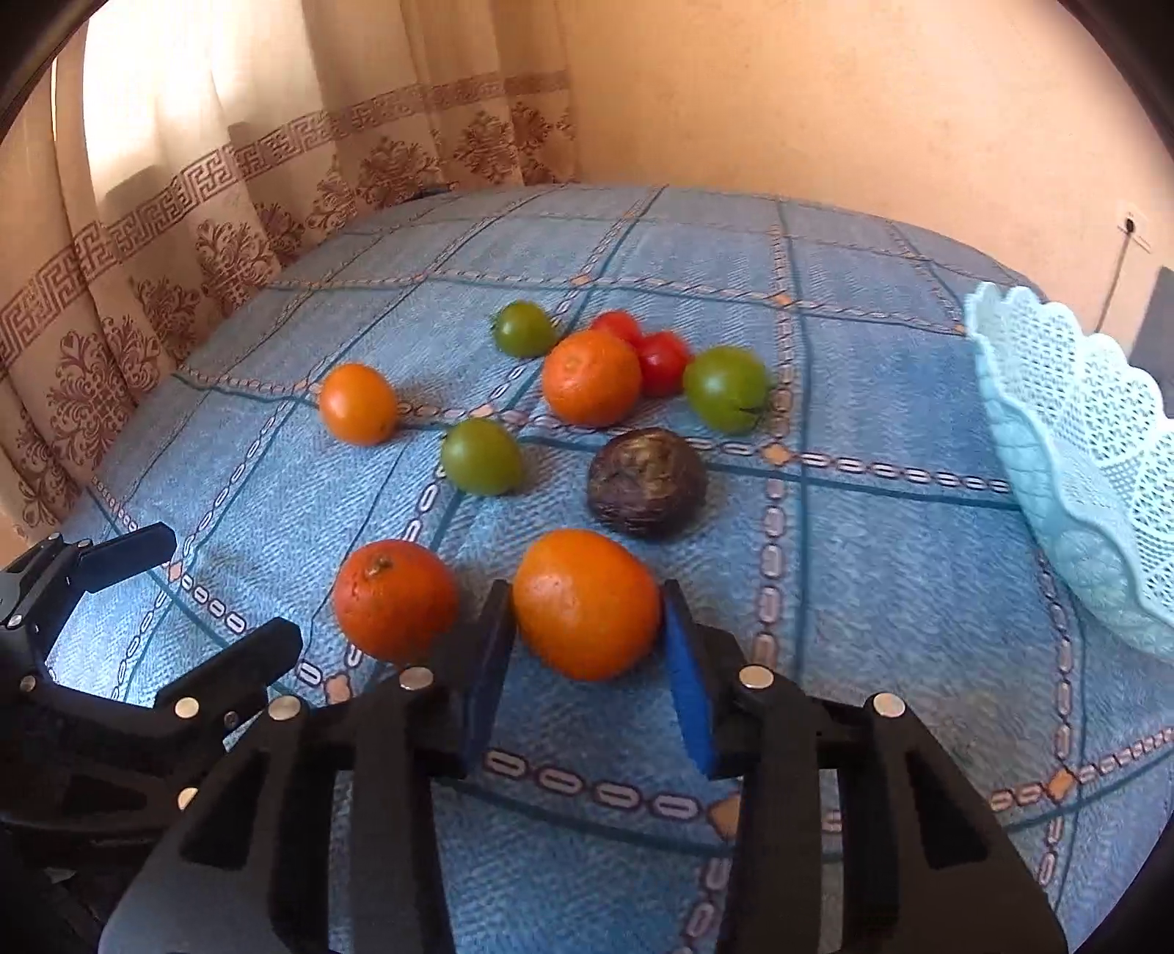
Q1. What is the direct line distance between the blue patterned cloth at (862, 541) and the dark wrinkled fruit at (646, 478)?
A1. 8.0 centimetres

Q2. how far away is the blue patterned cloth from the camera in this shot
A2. 13.3 centimetres

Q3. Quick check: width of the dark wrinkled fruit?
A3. 3.8 centimetres

